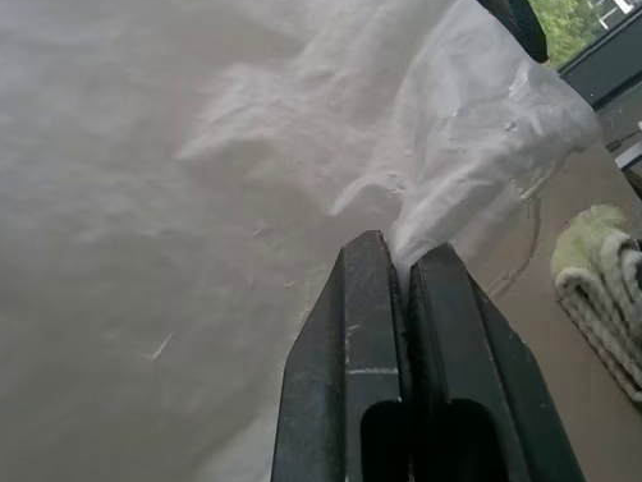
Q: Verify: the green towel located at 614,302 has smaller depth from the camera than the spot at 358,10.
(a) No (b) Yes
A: (a)
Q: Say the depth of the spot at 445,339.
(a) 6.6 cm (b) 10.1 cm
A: (a)
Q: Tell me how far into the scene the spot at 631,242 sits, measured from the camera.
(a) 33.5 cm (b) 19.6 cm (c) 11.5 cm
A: (a)
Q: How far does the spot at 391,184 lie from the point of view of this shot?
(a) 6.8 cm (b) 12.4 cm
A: (b)
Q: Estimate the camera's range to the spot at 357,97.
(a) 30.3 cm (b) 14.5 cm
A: (b)
